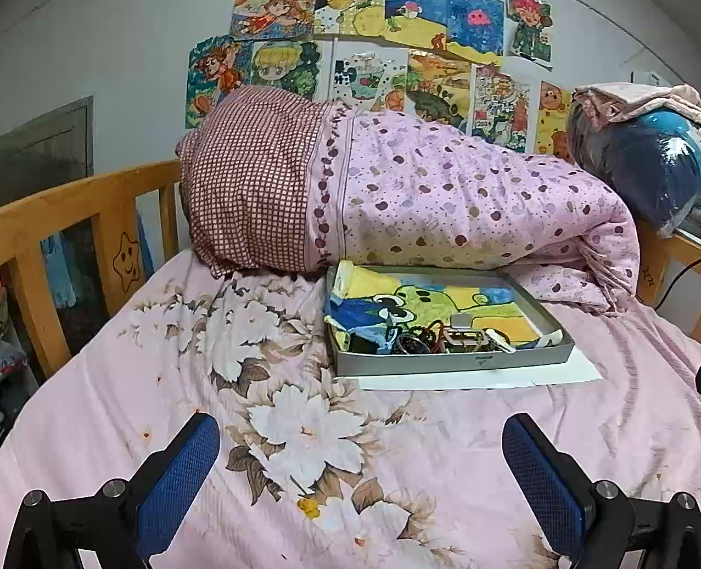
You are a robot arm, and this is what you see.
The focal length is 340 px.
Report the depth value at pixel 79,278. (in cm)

128.1 cm

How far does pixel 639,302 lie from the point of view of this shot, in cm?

55.2 cm

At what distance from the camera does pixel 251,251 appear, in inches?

23.4 in

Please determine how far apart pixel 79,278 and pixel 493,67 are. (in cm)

208.8 cm

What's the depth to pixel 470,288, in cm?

60.2 cm

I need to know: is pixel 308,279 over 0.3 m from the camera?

yes

